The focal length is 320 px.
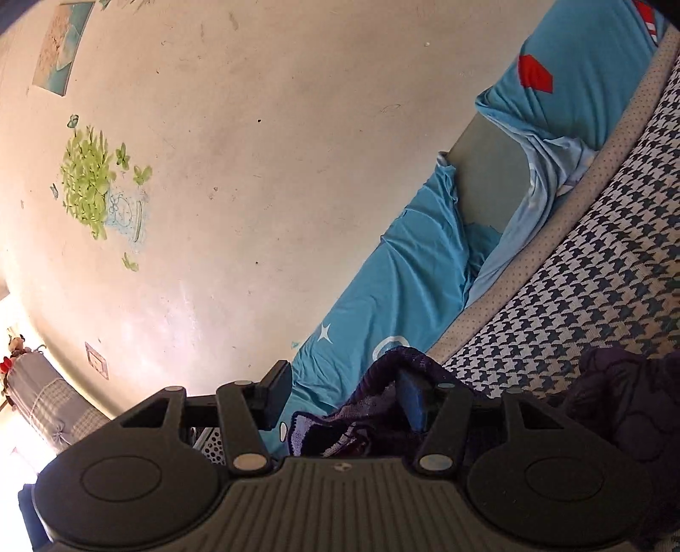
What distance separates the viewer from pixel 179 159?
1.809 ft

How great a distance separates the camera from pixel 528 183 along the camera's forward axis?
34.1cm

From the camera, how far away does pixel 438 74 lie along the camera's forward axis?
0.388 meters

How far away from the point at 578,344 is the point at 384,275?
1.001ft

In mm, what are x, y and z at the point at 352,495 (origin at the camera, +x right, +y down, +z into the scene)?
(2, 35, 48)

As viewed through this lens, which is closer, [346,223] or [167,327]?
[346,223]

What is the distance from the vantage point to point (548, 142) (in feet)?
0.966

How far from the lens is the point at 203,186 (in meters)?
0.572

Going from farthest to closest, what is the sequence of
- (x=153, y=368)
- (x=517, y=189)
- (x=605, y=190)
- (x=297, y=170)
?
(x=153, y=368), (x=297, y=170), (x=517, y=189), (x=605, y=190)

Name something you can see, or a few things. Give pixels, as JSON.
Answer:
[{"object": "purple garment", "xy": [382, 407]}]

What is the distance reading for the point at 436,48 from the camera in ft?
1.200

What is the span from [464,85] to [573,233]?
0.279 metres

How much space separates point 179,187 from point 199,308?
30.3cm

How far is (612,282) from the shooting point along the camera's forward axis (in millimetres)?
213

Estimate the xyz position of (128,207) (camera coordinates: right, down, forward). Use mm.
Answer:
(-533, -217, 638)

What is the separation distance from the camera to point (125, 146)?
1.823 feet

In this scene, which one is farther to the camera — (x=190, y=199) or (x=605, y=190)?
(x=190, y=199)

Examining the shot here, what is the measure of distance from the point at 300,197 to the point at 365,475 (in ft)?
1.771
